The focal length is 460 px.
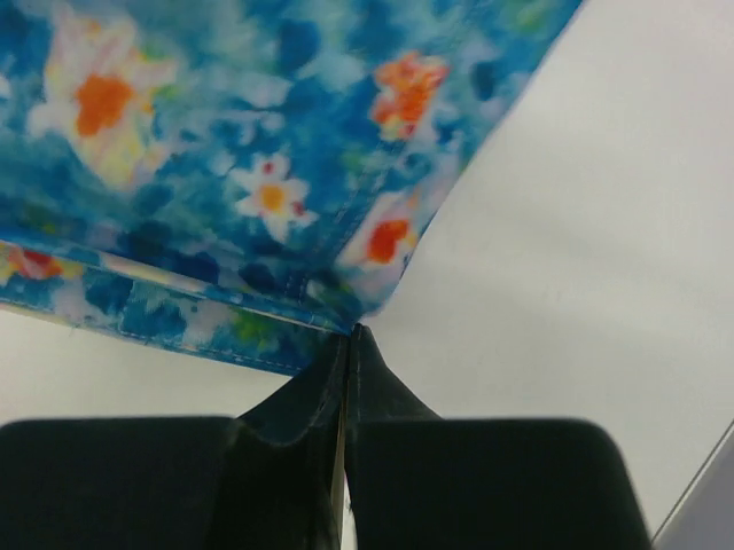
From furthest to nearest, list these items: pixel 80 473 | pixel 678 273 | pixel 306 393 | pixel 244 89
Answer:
1. pixel 678 273
2. pixel 244 89
3. pixel 306 393
4. pixel 80 473

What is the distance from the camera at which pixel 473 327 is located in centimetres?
16.7

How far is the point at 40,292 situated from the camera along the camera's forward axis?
0.120 m

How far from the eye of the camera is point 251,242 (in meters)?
0.133

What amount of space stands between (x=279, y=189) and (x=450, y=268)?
63 millimetres

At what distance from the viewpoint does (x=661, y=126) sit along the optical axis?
0.156 metres

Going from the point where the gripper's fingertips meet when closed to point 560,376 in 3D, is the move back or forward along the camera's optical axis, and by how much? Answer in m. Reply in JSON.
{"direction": "forward", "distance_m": 0.040}

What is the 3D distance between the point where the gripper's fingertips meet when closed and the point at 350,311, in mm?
9

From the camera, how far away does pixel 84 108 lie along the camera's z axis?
0.367 feet

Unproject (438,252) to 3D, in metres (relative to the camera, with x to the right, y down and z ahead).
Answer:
(0.023, -0.009, 0.151)

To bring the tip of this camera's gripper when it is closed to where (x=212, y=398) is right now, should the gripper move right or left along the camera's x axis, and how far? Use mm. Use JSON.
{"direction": "left", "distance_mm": 48}

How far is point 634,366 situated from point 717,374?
5.5cm

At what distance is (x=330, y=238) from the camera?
13.7 cm

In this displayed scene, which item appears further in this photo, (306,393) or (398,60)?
(398,60)

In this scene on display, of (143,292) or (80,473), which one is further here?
(143,292)

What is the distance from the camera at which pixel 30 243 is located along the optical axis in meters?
0.113

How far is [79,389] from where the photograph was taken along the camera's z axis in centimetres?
13.8

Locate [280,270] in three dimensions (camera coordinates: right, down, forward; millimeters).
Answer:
(-27, -2, 138)

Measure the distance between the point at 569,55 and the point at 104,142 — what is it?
0.136 meters

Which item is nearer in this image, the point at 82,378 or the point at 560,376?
the point at 82,378

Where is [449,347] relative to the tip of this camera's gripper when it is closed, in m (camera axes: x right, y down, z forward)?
(0.035, 0.006, 0.018)

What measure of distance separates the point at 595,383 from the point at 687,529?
0.500 ft

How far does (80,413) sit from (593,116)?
191 millimetres

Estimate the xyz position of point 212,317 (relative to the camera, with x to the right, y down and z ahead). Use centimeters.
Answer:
(-4.7, 1.2, 13.6)

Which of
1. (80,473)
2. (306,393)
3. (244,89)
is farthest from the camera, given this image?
(244,89)

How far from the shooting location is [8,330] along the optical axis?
125mm

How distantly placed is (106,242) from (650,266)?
193 mm
